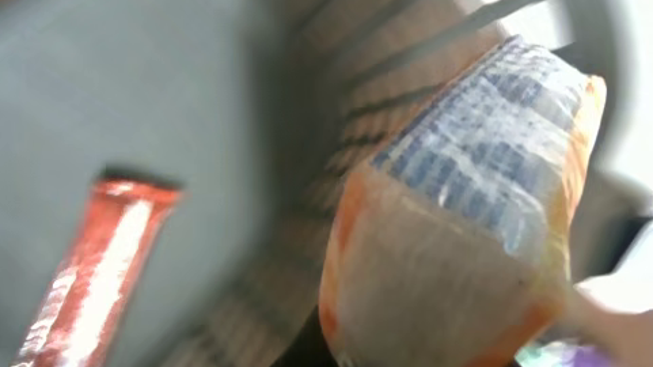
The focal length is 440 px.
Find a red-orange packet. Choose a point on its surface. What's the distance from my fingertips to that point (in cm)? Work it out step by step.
Where the fingertips would meet: pixel (386, 291), depth ~ 9.5 cm
Red-orange packet: pixel (131, 204), depth ~ 31.4 cm
Forward = object depth - fingertip depth = 31.4 - 9.5 = 21.9 cm
Right of the fingertips ~ -18.6 cm
Down from the fingertips ~ 1.6 cm
Total distance = sqrt(forward**2 + right**2 + down**2) = sqrt(21.9**2 + (-18.6)**2 + 1.6**2) = 28.8 cm
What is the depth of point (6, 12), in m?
0.29
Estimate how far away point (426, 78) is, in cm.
31.3
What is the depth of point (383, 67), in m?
0.35
